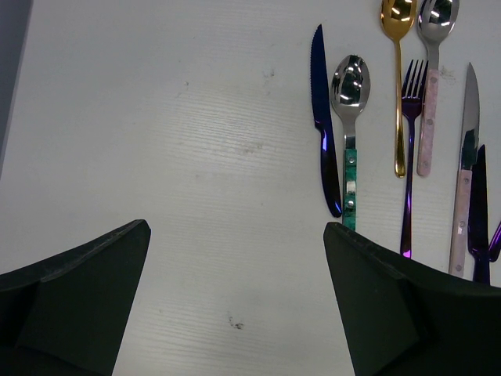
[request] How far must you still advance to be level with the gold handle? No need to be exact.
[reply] 17 cm
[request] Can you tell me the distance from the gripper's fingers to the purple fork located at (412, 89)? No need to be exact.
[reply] 29 cm
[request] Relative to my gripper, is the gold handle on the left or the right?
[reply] Right
